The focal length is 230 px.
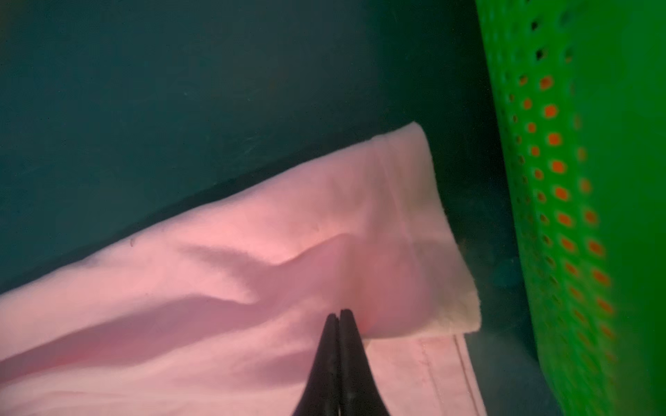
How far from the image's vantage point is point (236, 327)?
13.1 centimetres

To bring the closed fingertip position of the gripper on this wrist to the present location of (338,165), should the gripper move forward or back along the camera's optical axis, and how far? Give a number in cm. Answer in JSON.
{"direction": "forward", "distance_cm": 2.7}

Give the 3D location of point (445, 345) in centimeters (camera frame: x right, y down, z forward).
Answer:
(6.5, 8.1, 13.5)

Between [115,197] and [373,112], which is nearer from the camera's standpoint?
[373,112]

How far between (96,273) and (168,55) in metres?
0.129

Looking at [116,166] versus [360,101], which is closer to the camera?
[360,101]

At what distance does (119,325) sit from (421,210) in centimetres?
19.2

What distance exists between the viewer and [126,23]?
0.133 meters

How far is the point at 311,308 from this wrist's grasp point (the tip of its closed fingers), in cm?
3.6

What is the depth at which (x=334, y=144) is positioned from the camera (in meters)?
0.128

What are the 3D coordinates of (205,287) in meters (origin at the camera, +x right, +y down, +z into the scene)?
(-0.074, 0.050, 0.136)

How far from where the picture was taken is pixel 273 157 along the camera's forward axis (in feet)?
0.435

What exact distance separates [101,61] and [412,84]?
18.0 centimetres

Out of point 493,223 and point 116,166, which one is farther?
point 116,166

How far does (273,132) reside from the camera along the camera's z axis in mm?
131

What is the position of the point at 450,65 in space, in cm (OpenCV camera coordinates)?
(5.9, -6.1, 11.7)

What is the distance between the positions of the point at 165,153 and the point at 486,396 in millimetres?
233

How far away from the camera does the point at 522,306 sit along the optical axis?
12.8 cm

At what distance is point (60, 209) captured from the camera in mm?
152

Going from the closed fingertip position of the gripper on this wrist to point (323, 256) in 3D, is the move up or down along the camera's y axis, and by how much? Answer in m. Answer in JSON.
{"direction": "up", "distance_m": 0.020}

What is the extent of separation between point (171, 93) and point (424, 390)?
0.222m

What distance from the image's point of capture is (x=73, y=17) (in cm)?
13.6

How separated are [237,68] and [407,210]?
11.7cm

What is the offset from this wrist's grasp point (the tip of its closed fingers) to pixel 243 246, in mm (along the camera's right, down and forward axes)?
(-49, -24, 38)

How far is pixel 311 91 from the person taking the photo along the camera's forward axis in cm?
12.6
